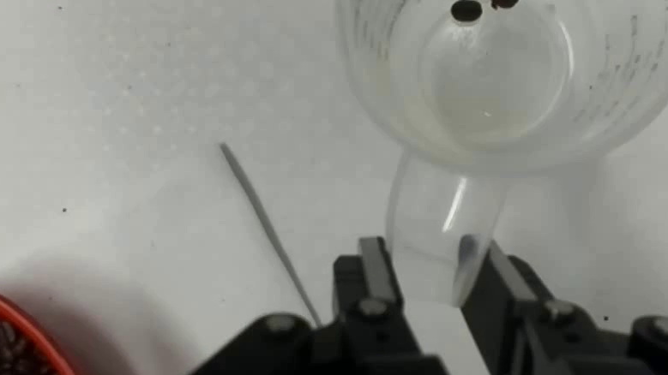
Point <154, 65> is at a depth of 275 mm.
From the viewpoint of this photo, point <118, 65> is 279 mm away.
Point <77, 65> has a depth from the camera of 283 mm.
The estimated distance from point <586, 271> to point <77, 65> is 232 mm.
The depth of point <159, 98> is 274 mm.
